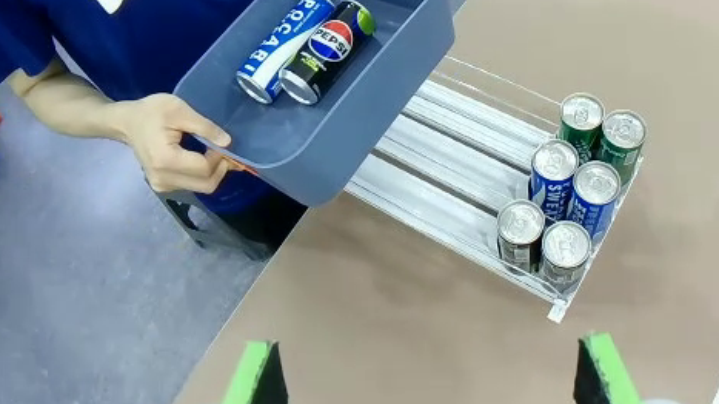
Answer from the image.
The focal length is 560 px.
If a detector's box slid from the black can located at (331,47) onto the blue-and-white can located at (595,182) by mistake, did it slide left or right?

right

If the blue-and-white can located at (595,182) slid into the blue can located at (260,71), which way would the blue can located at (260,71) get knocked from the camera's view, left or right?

left

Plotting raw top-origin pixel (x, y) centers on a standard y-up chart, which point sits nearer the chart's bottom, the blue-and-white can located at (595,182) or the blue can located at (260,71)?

the blue can

